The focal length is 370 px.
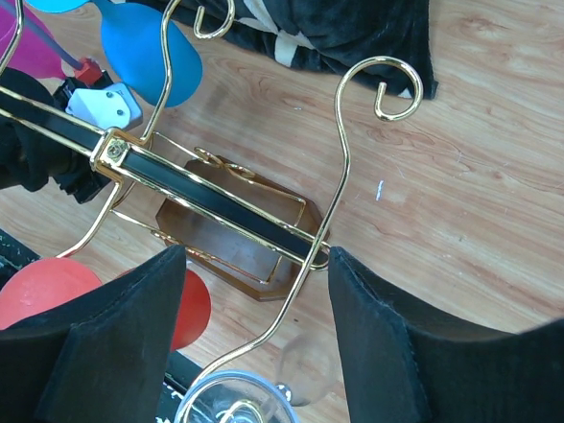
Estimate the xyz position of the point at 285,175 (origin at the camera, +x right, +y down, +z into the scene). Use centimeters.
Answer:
(0.4, -4.8, 49.0)

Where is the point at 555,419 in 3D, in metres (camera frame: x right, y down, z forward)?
(0.027, 0.020, 0.037)

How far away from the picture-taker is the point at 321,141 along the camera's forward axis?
19.34 inches

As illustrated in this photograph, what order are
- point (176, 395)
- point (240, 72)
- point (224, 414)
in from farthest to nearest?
1. point (240, 72)
2. point (176, 395)
3. point (224, 414)

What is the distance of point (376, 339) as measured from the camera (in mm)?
83

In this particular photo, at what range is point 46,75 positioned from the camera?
1.614 feet

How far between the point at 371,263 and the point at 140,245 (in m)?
0.305

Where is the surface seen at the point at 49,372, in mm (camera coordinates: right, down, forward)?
(-37, 25, 57)

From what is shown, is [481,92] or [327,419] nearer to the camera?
[327,419]

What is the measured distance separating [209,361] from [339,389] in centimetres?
15.7

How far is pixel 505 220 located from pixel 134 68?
1.403ft

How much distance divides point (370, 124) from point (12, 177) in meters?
0.403

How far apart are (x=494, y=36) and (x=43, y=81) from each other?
26.98 inches

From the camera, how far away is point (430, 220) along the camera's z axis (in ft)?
1.461

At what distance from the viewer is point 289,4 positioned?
0.398m

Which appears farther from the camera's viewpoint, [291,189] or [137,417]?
[291,189]

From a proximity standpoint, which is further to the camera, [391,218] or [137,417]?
[391,218]

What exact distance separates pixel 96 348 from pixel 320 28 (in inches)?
16.73

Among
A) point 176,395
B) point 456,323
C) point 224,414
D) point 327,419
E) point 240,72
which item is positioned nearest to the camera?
point 456,323

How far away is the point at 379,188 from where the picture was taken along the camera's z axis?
18.28 inches

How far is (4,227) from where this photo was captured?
55.0 centimetres

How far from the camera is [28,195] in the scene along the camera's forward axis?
0.556 metres

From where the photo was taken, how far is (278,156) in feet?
1.630
